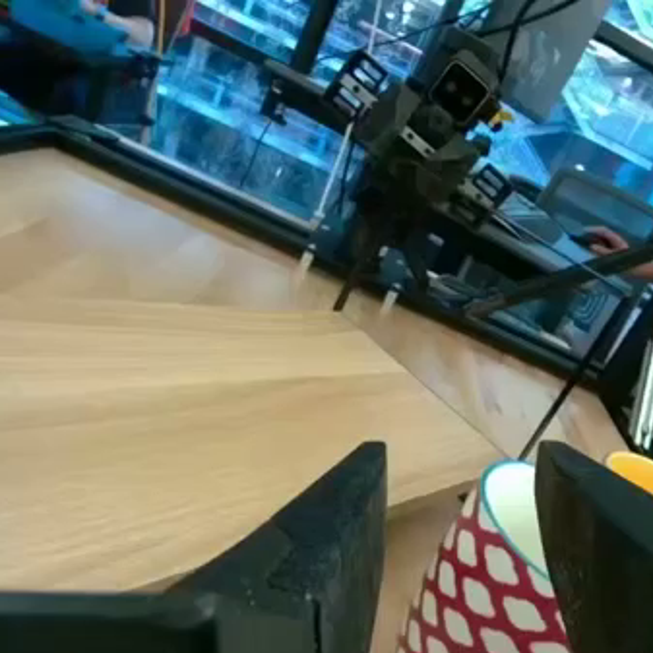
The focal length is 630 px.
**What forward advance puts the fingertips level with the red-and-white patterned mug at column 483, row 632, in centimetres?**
9.5 centimetres.

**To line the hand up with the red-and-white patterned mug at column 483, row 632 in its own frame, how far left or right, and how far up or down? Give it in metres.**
Right by 0.022 metres; down by 0.129 metres.

